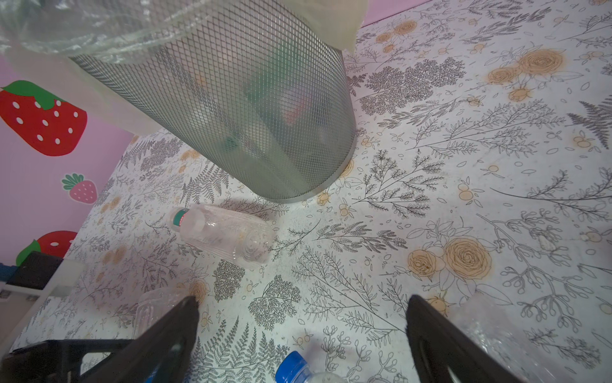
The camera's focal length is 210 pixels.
Q: To reach the blue-capped bottle near [287, 370], how far do I go left or right, up or down, forward or back? No need to be exact.
A: 14 mm left, 142 mm down and 45 mm forward, relative to the hand.
